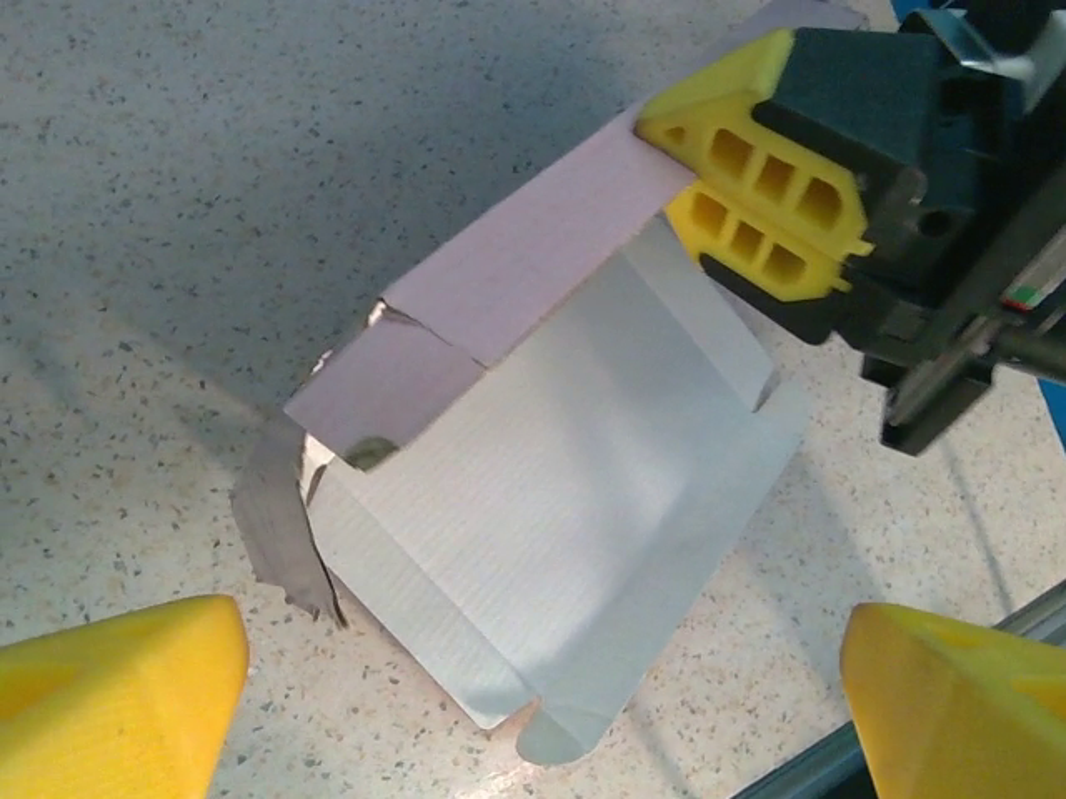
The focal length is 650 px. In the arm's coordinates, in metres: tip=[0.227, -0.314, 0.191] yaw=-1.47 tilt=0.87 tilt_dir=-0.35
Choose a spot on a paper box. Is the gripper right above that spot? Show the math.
Paper box: pixel (568, 425)
Going straight down, the gripper lands at: (330, 605)
Error right in the image ≈ 0.102 m
Error up in the image ≈ 0.081 m
Image right, in the arm's axes = (cos(yaw), sin(yaw)) = (cos(-1.47), sin(-1.47)) = (0.101, -0.995)
Image up, in the arm's axes = (-sin(yaw), cos(yaw)) = (0.995, 0.101)
Move = error right × image right + error up × image up = 0.102 × (0.101, -0.995) + 0.081 × (0.995, 0.101) = (0.091, -0.093) m
New position = tip + move = (0.227, -0.314) + (0.091, -0.093) = (0.318, -0.407) m
Length of the move = √(0.091² + (-0.093)²) = 0.130 m
Lined up (within 0.02 m)? 0.130 ≥ 0.02, so no
